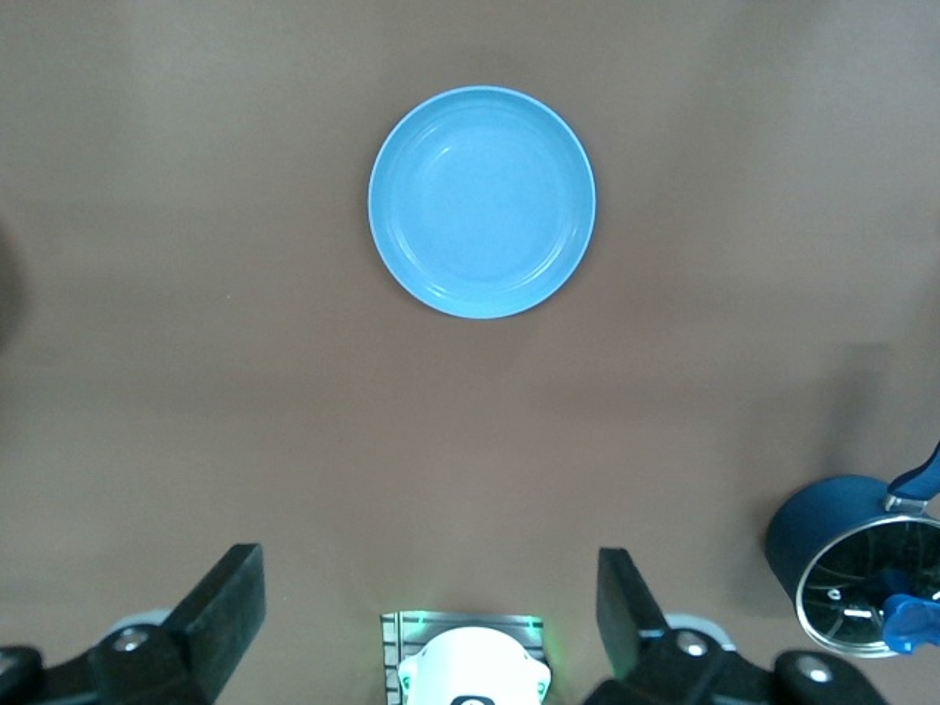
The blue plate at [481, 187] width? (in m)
Just about 0.201 m.

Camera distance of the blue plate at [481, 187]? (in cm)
Maybe 51.0 cm.

